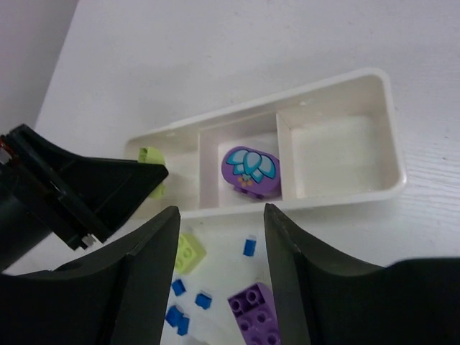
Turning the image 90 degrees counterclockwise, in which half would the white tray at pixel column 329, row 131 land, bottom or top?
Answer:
Top.
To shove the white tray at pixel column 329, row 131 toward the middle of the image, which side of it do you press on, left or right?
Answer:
Right.
